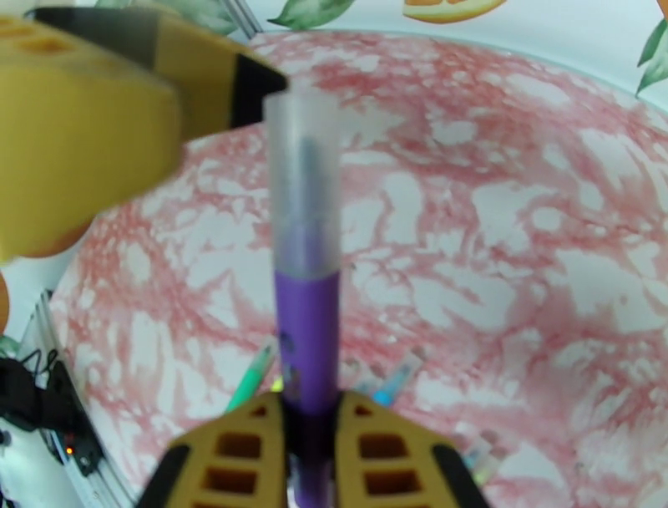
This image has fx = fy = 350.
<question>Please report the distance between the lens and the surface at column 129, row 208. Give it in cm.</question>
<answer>50.4 cm</answer>
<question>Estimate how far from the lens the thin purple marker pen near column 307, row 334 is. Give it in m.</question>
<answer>0.071 m</answer>
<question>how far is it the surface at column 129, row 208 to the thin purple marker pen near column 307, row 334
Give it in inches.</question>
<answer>20.9 in</answer>
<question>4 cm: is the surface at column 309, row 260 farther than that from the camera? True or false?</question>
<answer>true</answer>
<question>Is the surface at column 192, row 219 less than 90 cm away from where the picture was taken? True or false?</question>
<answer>true</answer>
